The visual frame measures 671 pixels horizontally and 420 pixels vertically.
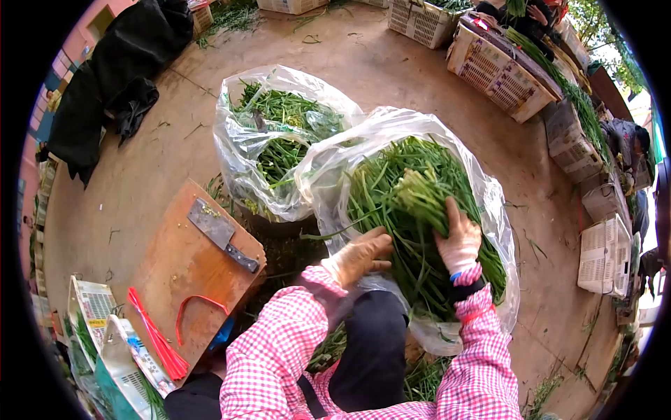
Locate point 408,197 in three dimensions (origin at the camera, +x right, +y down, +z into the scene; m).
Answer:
(0.122, -0.028, 0.406)

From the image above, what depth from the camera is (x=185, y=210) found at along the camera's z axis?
0.478 metres

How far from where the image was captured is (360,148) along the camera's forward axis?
444mm

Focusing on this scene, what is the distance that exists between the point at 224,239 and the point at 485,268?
626 mm

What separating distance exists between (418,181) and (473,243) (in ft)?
0.561

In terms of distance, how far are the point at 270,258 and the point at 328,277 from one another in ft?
1.569

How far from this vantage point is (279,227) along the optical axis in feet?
2.422

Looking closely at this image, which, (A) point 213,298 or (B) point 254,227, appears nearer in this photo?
(A) point 213,298

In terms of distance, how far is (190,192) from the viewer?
49.0cm

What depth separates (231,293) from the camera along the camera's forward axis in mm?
437

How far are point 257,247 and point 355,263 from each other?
249 millimetres

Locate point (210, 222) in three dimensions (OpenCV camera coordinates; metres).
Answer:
(-0.342, 0.025, 0.469)

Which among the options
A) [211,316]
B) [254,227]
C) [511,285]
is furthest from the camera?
[254,227]

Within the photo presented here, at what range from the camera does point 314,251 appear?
0.755m

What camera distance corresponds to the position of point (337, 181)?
21.18 inches

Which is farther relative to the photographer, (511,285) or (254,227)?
(254,227)

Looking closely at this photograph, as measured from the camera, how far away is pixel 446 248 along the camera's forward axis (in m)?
0.392

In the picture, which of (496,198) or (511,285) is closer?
(511,285)

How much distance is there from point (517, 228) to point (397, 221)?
0.755 metres

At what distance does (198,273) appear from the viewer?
44.2cm

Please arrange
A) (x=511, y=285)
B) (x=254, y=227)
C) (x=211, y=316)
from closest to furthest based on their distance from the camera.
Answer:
(x=511, y=285) → (x=211, y=316) → (x=254, y=227)

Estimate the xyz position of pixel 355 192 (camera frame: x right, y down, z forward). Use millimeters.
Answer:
(24, -47, 520)

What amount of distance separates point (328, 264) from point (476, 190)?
0.337 metres
